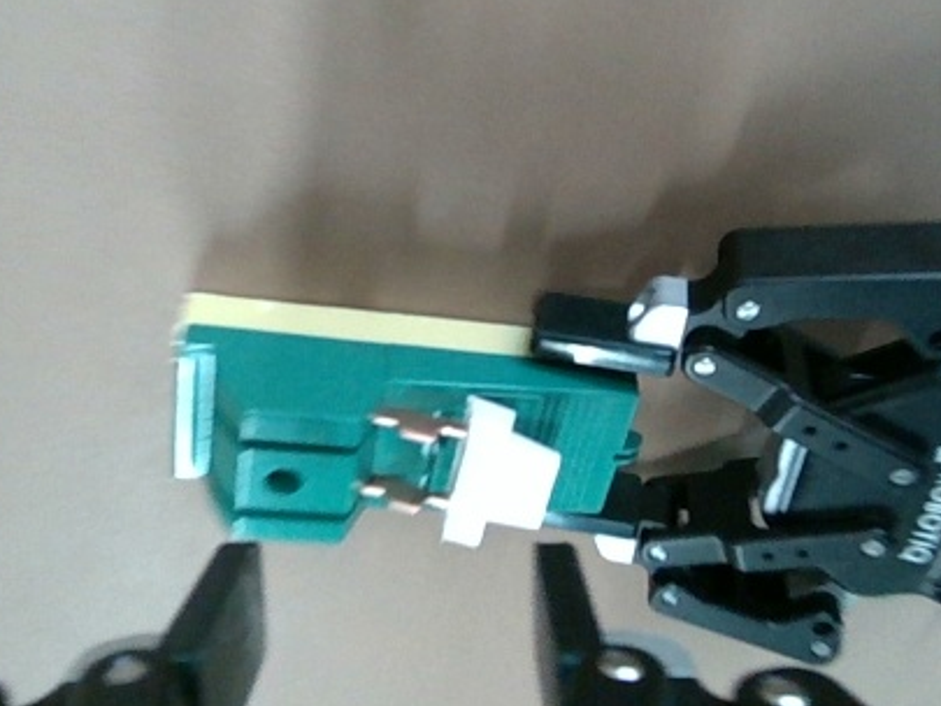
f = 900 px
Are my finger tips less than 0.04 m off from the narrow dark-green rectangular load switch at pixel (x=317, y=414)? No
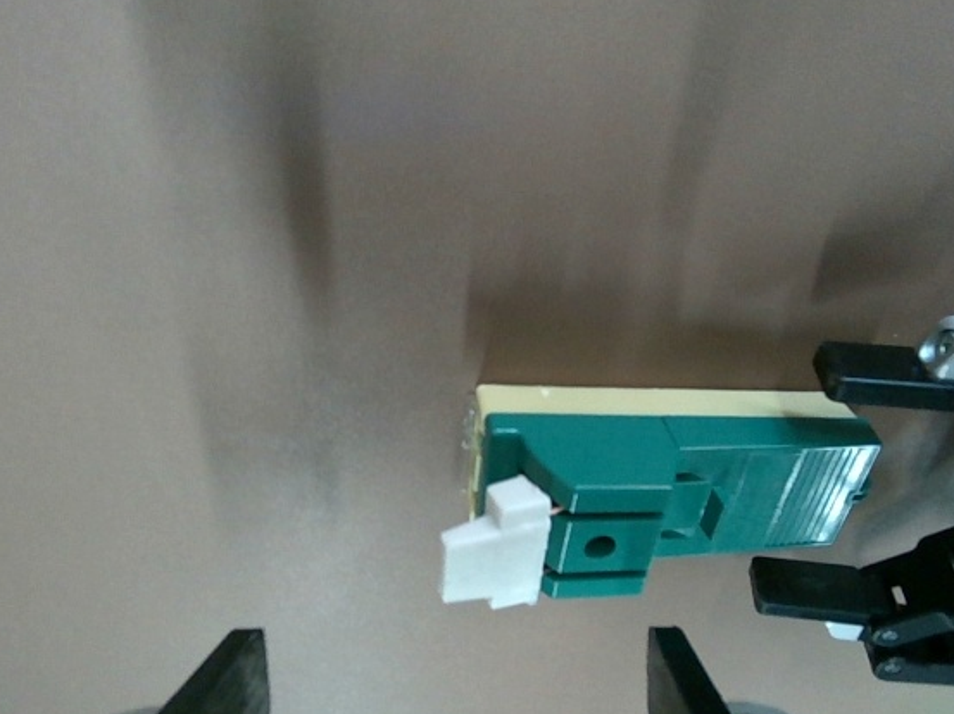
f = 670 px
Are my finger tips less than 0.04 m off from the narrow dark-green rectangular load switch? No
